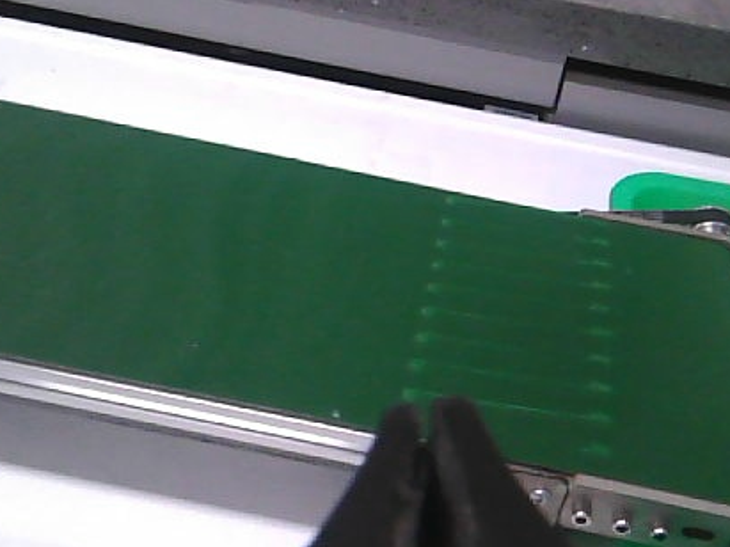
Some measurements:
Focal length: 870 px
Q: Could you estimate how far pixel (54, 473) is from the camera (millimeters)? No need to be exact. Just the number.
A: 371
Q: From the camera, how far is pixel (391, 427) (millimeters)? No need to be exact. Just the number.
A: 105
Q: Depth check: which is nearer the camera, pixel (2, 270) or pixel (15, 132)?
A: pixel (2, 270)
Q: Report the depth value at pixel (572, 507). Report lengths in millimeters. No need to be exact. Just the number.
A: 314
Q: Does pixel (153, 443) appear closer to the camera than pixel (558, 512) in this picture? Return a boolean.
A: False
